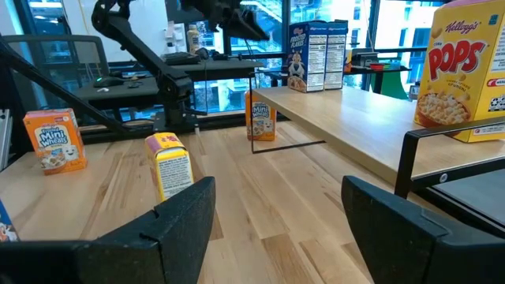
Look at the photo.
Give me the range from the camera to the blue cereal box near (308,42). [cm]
About 44.7 centimeters from the camera.
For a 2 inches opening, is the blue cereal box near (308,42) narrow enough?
No
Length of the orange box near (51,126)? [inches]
My estimate is 5.0 inches.
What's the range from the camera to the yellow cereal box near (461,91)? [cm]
The depth is 23.6 centimeters.
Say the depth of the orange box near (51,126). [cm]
Around 48.5 centimeters.
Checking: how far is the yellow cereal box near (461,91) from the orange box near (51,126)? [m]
approx 0.637 meters
